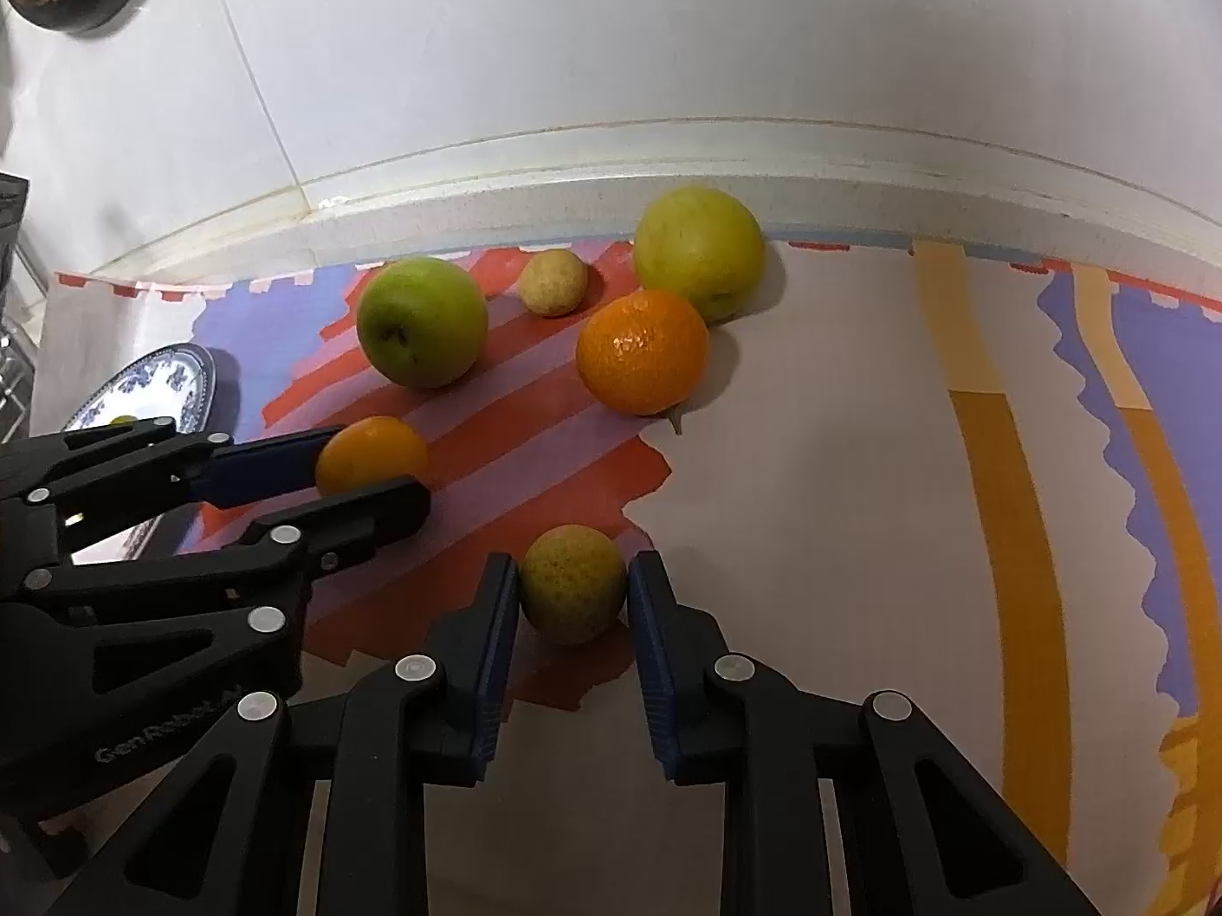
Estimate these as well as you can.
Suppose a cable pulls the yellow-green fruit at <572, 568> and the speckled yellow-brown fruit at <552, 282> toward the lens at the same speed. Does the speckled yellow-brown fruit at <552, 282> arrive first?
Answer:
No.
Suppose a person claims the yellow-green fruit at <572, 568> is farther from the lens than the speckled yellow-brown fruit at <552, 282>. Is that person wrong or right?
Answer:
Wrong.
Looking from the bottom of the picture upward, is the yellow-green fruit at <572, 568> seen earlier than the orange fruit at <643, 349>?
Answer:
Yes.
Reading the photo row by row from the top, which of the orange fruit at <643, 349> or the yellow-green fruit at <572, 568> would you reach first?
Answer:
The orange fruit.
